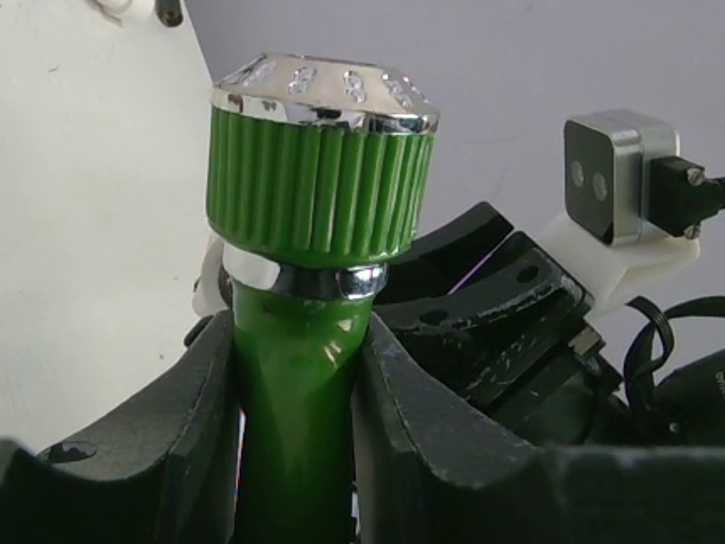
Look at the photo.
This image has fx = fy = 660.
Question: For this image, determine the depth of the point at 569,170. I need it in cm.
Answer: 26.2 centimetres.

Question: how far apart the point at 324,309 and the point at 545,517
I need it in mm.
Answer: 72 millimetres.

